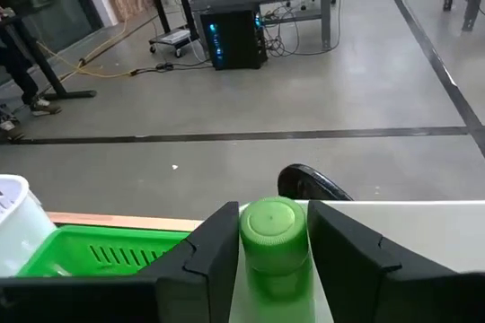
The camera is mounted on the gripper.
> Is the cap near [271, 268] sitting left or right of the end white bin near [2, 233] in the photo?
right
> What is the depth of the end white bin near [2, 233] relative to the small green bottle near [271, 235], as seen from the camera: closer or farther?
farther
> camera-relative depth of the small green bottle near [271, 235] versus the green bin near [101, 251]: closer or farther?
closer
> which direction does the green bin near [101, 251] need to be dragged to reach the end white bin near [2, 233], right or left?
left
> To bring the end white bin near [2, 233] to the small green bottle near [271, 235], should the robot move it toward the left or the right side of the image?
right
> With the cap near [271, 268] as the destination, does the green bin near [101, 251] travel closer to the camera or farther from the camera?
closer
